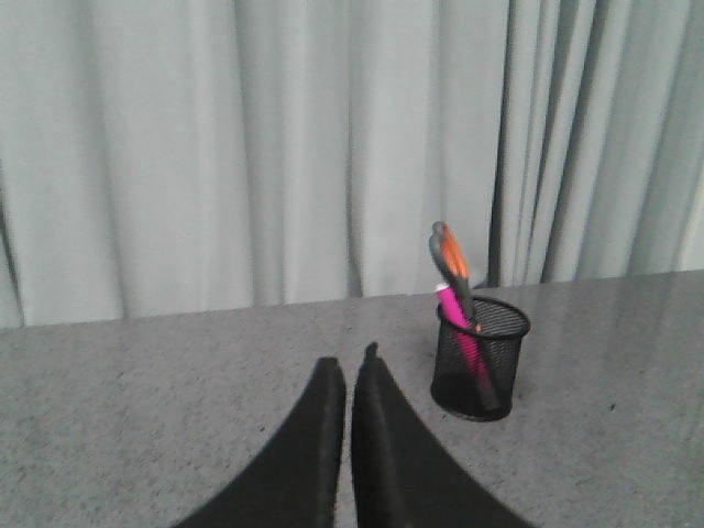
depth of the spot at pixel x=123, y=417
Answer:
About 49.6 cm.
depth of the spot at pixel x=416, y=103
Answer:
About 69.1 cm.
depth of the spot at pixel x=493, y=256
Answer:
About 86.4 cm.
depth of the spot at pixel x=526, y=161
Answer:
About 78.7 cm.
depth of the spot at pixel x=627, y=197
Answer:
About 88.4 cm.
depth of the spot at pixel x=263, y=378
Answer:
About 56.8 cm.
